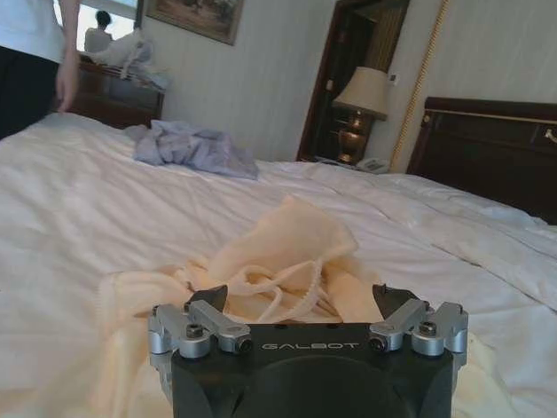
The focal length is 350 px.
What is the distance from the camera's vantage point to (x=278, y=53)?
3.573 metres

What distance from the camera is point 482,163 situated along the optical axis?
192.0cm

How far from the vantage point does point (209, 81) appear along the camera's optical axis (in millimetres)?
3404

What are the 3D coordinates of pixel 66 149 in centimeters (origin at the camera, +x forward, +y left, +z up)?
(89.3, 54.1, 15.2)

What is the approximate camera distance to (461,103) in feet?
6.771

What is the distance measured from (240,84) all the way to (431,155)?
6.834ft

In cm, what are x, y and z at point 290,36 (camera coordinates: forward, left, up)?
(356.3, -12.3, 175.3)

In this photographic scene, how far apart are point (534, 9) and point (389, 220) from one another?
1.688 meters

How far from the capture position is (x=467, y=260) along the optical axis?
80.6 cm

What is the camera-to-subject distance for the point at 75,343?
0.280 meters

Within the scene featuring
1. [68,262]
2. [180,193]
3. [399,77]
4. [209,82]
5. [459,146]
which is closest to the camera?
[68,262]

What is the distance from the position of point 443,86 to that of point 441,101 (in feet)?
0.543

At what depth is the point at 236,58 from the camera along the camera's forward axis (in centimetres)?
343.2

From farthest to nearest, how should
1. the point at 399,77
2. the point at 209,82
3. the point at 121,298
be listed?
the point at 209,82, the point at 399,77, the point at 121,298

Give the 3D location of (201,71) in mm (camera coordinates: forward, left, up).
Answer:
(3350, 732, 1314)

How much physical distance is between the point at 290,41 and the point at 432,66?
168.4 cm

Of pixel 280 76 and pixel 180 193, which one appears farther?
pixel 280 76

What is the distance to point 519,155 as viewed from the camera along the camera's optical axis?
1751 millimetres

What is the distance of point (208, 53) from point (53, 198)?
3.137m

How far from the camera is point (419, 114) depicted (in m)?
2.427

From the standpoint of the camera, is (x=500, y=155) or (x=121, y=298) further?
(x=500, y=155)

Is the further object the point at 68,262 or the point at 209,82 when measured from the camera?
the point at 209,82

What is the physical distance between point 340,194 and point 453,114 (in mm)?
1326
